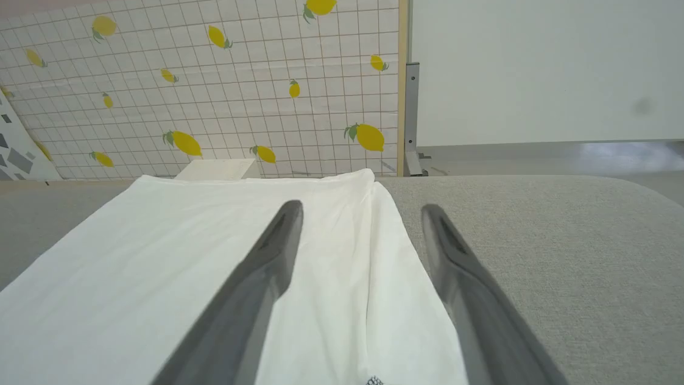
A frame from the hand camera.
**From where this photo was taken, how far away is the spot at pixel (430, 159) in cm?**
112.8 centimeters.

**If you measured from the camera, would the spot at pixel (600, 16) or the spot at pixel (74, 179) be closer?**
The spot at pixel (600, 16).

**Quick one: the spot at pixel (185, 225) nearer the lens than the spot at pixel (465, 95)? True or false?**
True.

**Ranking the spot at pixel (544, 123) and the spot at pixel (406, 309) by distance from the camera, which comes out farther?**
The spot at pixel (544, 123).

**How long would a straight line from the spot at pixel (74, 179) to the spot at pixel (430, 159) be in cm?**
135.8 centimeters.

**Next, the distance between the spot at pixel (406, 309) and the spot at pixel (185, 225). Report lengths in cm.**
26.4 centimeters.

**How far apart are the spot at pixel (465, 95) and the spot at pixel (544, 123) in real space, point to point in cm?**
30.0 centimeters.

